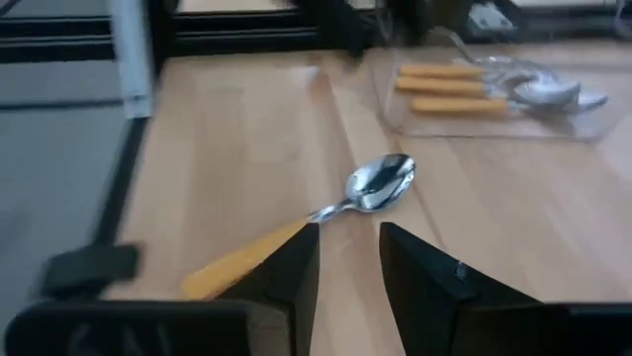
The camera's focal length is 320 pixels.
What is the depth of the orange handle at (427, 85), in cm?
34.2
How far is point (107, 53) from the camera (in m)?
0.36
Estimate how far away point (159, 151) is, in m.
0.27
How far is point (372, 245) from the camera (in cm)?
22.2
